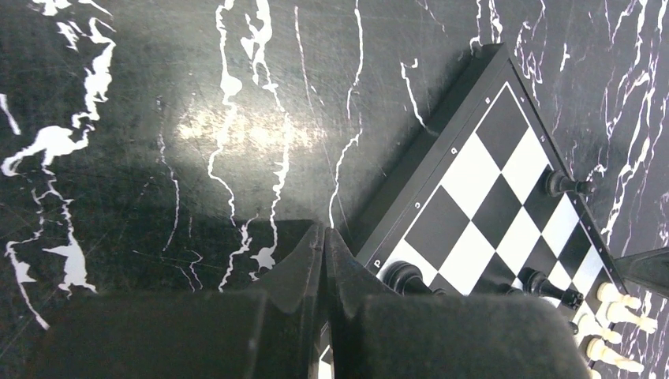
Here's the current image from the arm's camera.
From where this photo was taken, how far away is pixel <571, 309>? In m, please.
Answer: 0.240 m
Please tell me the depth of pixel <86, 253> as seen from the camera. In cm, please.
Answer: 11.0 cm
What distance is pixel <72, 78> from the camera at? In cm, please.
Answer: 10.0 cm
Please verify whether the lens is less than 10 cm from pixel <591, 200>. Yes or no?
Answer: no
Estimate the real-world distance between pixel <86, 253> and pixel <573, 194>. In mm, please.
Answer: 270 mm
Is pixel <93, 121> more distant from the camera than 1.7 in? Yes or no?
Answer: yes
